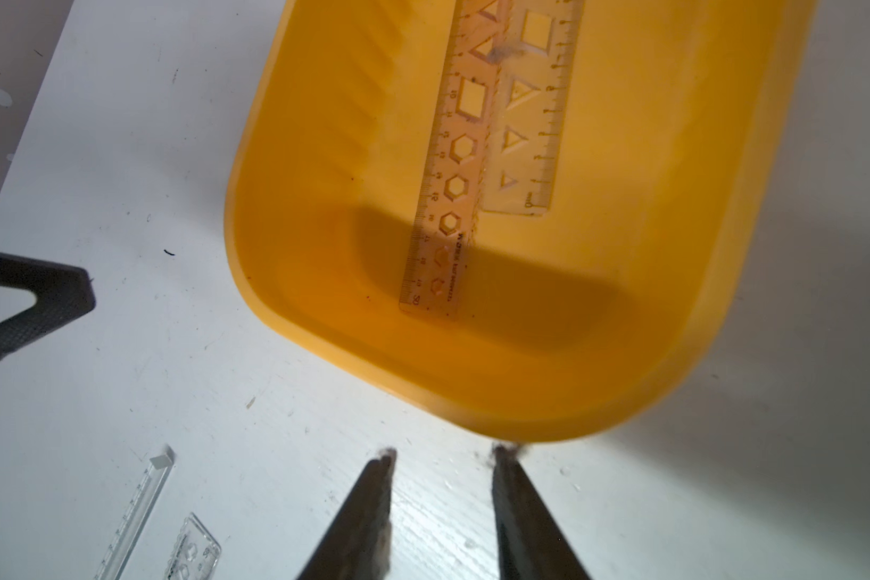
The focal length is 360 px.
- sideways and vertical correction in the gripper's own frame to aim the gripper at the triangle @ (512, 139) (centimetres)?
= right 3.4; up 6.6
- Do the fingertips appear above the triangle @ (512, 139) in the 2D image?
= no
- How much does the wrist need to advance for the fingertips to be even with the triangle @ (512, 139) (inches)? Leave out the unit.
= 4.3
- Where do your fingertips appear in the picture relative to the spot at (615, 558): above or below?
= above
